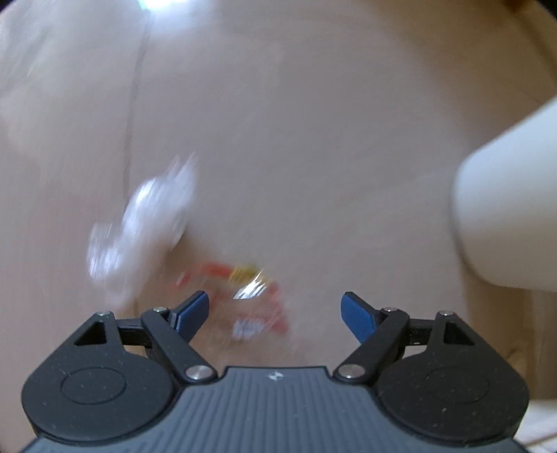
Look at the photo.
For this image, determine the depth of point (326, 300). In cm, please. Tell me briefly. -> About 28.2 cm from the camera.
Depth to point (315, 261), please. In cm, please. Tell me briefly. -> That's 28.7 cm.
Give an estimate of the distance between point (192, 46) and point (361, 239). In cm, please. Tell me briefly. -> It comes to 39.5 cm.
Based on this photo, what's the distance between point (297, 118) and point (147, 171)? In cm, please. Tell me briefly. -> Roughly 20.3 cm.
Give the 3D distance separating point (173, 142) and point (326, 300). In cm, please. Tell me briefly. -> Best guess: 27.0 cm.
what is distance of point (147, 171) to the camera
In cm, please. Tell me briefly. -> The depth is 29.3 cm.
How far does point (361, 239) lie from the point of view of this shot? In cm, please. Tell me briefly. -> The depth is 29.1 cm.
